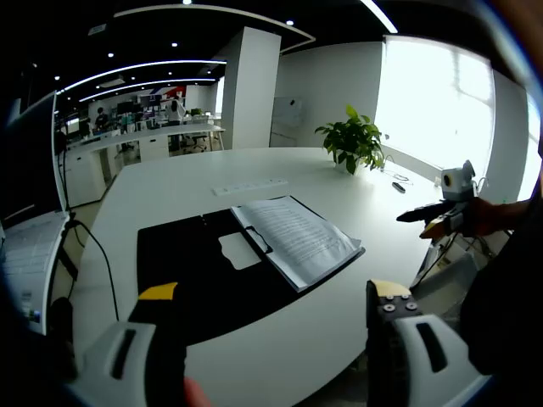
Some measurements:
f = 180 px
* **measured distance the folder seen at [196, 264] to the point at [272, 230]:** 0.192 m
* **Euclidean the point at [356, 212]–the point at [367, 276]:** 0.286 m
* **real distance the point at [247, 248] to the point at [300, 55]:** 3.964 m
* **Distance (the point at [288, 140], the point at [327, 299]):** 3.606 m
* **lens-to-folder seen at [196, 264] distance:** 0.316 m
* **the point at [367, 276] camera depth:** 0.323 m
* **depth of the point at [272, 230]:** 0.421 m
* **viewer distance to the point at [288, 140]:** 3.556 m
